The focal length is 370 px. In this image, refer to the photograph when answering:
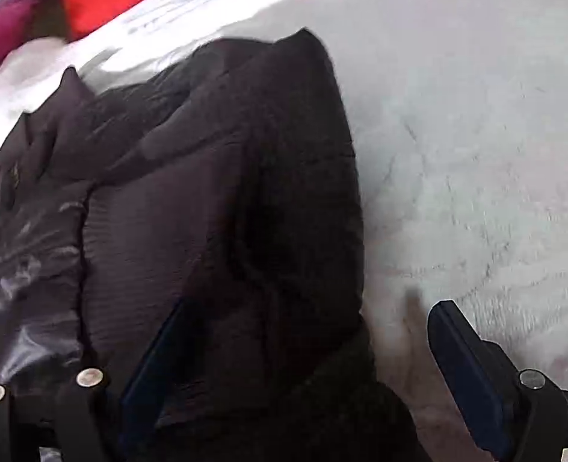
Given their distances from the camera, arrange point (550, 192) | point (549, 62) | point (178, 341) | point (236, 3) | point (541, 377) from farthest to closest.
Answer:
1. point (236, 3)
2. point (549, 62)
3. point (550, 192)
4. point (178, 341)
5. point (541, 377)

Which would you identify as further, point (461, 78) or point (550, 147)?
point (461, 78)

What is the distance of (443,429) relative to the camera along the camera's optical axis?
0.336 feet

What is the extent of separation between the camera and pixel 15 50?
1.482 feet

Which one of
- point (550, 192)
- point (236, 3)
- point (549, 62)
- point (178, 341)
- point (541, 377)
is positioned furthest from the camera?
point (236, 3)

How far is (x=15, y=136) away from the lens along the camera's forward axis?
0.29 m

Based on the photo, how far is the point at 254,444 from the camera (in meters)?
0.09

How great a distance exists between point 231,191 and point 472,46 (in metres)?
0.15

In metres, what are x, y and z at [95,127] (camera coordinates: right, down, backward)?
(-0.126, -0.065, -0.216)

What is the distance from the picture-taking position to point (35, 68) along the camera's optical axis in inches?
15.99

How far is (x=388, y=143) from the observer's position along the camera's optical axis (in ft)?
0.52

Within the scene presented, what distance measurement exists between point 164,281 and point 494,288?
4.37 inches

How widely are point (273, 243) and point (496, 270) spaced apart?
0.260 feet

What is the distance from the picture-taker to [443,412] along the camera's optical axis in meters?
0.10

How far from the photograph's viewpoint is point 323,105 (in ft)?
0.41

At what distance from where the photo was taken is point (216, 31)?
238mm

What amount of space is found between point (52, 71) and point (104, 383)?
0.49 meters

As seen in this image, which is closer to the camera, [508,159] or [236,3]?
[508,159]

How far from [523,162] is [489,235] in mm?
36

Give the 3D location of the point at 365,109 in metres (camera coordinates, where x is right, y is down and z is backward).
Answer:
(0.040, -0.059, -0.171)

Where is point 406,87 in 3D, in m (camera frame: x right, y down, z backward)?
(0.060, -0.070, -0.166)

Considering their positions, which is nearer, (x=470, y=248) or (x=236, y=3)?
(x=470, y=248)
